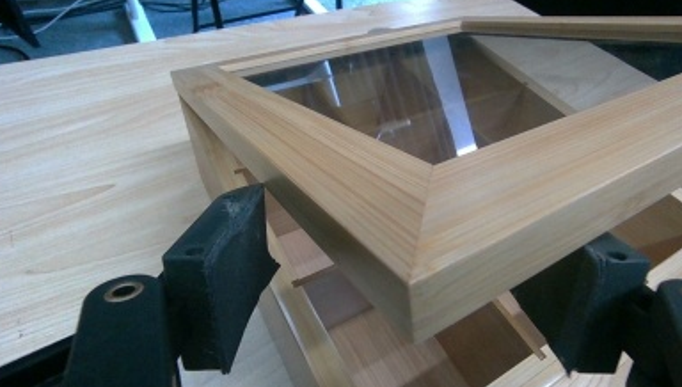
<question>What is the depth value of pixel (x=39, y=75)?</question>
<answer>355 millimetres.</answer>
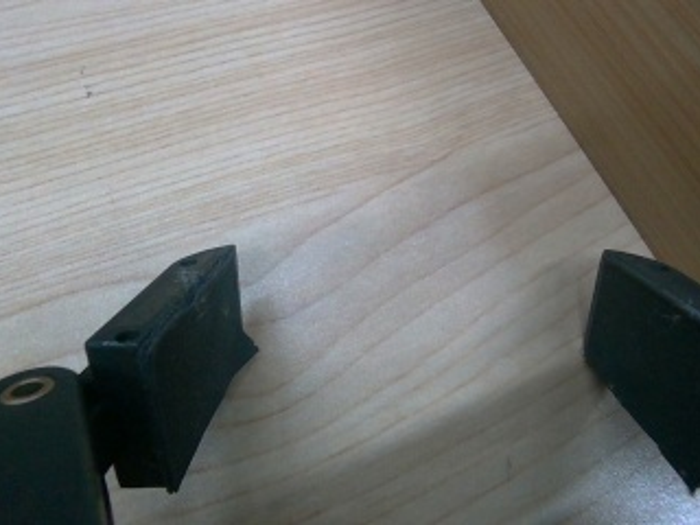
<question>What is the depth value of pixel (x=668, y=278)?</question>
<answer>73 millimetres.</answer>
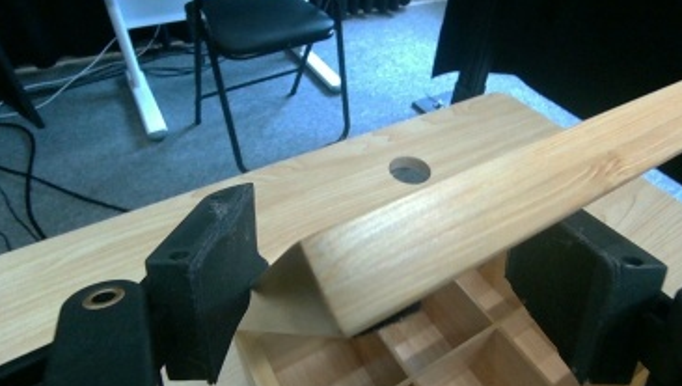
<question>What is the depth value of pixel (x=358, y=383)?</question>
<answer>292 millimetres.</answer>
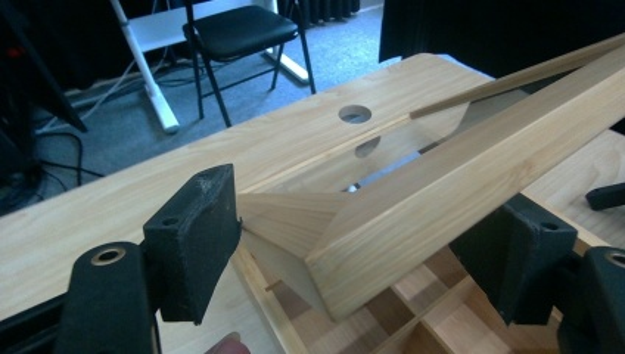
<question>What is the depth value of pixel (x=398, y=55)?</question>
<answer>1470 millimetres.</answer>
